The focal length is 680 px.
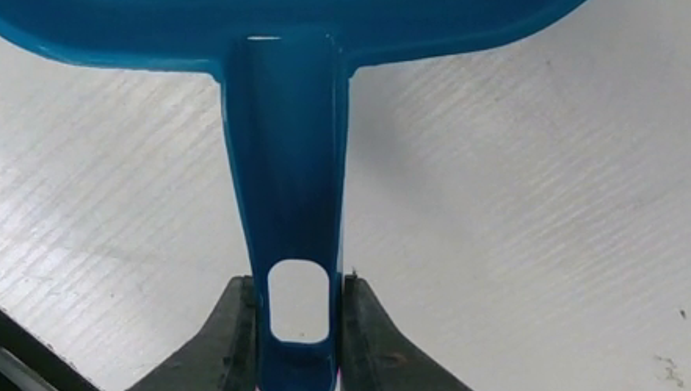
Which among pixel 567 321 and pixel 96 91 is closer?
pixel 96 91

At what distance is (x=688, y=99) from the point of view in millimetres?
197

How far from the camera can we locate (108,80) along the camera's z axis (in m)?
0.196

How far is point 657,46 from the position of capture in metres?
0.191

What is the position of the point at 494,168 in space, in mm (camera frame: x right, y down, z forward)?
(44, -8, 207)

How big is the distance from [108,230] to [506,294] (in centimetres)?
13.3

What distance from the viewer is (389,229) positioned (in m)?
0.217

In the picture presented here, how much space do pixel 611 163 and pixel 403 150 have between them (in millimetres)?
62

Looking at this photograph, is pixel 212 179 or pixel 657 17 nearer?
pixel 657 17

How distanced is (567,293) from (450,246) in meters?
0.043

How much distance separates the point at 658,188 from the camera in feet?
0.687

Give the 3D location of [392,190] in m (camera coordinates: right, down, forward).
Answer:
(0.014, -0.002, 0.211)

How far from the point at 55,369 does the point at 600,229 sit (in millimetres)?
201

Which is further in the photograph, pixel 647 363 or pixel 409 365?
pixel 647 363

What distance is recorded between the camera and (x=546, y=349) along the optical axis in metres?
0.237

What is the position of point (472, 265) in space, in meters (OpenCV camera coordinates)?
(0.040, 0.022, 0.222)

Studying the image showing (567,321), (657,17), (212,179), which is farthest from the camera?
(567,321)

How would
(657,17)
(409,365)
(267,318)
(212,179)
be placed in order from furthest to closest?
(212,179) > (657,17) > (267,318) > (409,365)

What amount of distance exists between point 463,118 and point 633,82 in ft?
0.158

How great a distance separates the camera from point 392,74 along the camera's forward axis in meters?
0.195

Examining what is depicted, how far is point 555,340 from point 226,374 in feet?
0.560

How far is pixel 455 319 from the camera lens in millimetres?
232

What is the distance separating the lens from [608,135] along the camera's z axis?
7.97 inches
